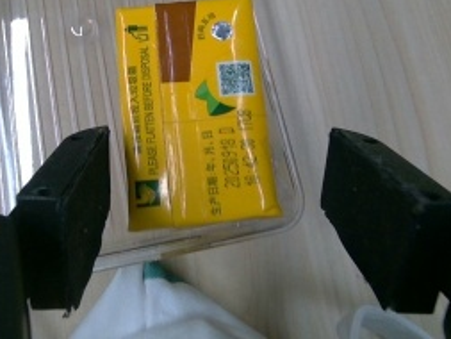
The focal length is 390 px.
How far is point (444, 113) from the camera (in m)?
0.22
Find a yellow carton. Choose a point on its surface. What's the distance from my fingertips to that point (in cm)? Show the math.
Where the fingertips would meet: pixel (210, 147), depth: about 11.2 cm
Yellow carton: pixel (191, 84), depth: about 10.4 cm
Ahead = object depth - fingertip depth = 10.4 - 11.2 = -0.8 cm
Right of the fingertips: about -0.6 cm
Down from the fingertips: about -1.7 cm
Distance = sqrt(ahead^2 + right^2 + down^2) = sqrt((-0.8)^2 + (-0.6)^2 + (-1.7)^2) = 2.0 cm
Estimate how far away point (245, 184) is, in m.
0.10
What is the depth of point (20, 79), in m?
0.23
